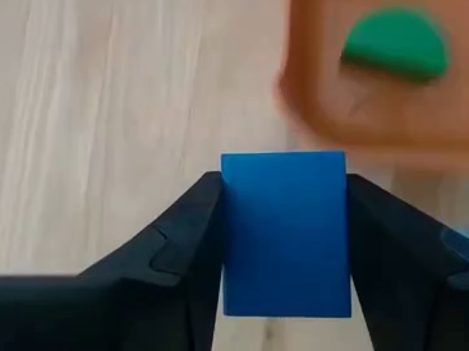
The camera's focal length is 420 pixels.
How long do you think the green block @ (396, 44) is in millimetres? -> 36 millimeters.
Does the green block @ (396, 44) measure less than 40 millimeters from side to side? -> Yes.
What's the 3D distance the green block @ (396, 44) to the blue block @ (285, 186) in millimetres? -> 90 millimeters.
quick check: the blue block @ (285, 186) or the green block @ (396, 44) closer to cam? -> The blue block.
